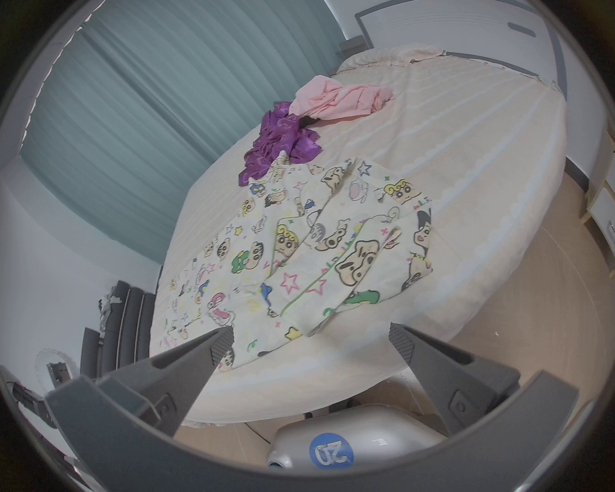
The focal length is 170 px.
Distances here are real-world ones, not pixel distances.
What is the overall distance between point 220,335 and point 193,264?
1.382 feet

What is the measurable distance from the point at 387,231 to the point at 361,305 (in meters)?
0.08

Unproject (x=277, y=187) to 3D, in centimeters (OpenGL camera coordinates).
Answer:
(-6.6, 13.0, -35.2)

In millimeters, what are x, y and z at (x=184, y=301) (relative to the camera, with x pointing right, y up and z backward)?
(-312, -139, -348)

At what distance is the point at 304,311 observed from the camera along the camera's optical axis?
0.17m

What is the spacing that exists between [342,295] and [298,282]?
0.173 feet

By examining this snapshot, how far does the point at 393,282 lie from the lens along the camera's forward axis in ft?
0.46

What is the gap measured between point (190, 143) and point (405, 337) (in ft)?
5.91

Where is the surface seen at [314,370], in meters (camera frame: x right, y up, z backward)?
(0.008, -0.133, -0.154)

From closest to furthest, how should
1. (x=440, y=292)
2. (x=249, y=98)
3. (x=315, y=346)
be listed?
(x=440, y=292), (x=315, y=346), (x=249, y=98)

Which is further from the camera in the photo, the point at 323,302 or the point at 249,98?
the point at 249,98

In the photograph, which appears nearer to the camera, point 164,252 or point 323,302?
point 323,302

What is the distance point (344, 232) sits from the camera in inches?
8.15

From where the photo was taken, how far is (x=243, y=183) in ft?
1.56

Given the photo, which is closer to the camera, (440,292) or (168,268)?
(440,292)

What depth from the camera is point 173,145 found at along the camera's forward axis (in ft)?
3.54

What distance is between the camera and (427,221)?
0.509 ft

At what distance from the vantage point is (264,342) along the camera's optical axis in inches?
7.09

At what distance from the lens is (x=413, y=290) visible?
0.14 meters

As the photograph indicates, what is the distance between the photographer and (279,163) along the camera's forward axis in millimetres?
370

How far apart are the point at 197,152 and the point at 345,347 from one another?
1768 mm

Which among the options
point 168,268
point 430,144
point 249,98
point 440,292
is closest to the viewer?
point 440,292

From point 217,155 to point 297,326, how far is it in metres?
1.69
